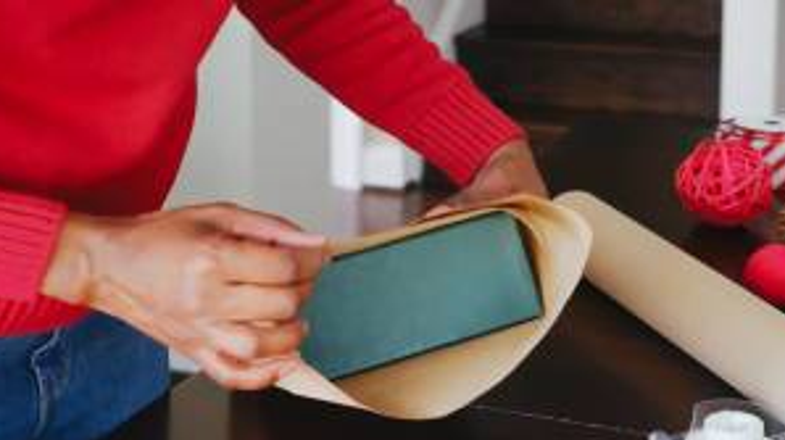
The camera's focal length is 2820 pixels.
(1) More than 0.11 meters wide: is that true of the red ornament ball @ (725, 183)?
(A) No
(B) Yes
Solution: A
(2) In this image, which is closer: the roll of brown paper @ (736, 333) or the red ornament ball @ (725, 183)?
(A) the roll of brown paper
(B) the red ornament ball
Solution: A
(3) how far the red ornament ball @ (725, 183) from the roll of brown paper @ (736, 333)
(A) 0.64 meters
(B) 0.37 meters
Solution: B
